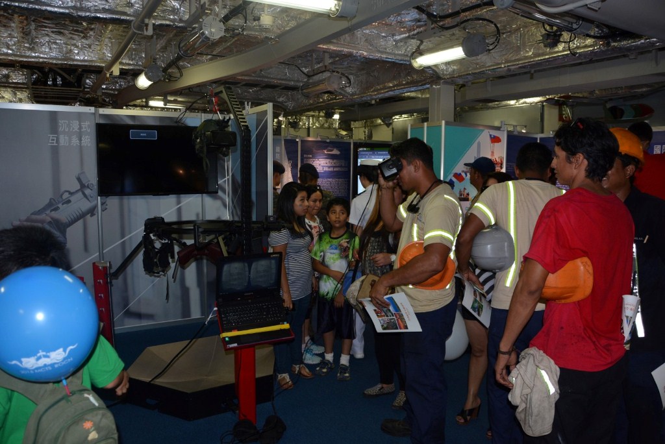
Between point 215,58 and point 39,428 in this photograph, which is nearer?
point 39,428

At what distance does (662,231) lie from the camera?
6.89 feet

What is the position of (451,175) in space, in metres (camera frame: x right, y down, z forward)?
(1.41, -0.55, 5.76)

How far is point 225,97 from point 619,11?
2696mm

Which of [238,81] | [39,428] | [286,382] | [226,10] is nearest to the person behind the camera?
[39,428]

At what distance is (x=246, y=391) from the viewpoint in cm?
287

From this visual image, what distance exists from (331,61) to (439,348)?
5.45 metres

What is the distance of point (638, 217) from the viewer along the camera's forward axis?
7.05 ft

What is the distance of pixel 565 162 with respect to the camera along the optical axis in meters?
1.76

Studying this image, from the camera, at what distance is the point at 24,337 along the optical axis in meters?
1.05

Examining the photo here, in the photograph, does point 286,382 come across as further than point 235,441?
Yes

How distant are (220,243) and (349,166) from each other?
5.99 metres

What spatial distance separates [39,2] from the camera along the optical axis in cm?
379

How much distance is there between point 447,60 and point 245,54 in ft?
7.01

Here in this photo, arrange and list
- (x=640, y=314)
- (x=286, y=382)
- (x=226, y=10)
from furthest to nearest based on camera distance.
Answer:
(x=226, y=10) → (x=286, y=382) → (x=640, y=314)

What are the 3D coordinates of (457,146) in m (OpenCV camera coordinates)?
(1.47, -0.89, 5.71)

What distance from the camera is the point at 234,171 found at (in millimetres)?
5023

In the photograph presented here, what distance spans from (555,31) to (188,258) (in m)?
3.97

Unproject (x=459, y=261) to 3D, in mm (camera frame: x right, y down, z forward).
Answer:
(654, 202, 2500)

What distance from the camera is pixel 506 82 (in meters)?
7.98

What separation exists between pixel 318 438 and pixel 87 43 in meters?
5.34

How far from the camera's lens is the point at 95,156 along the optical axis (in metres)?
4.60

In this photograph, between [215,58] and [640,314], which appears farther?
[215,58]
